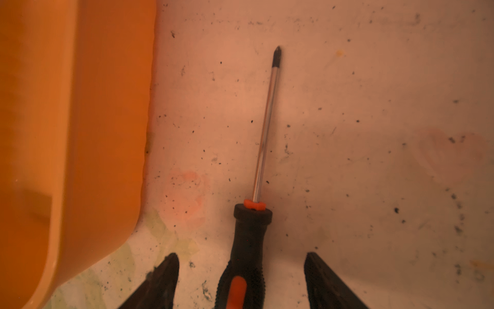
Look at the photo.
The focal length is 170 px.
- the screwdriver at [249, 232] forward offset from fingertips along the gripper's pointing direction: 15 mm.
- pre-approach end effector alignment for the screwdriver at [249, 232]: 5 mm right and 2 mm up.
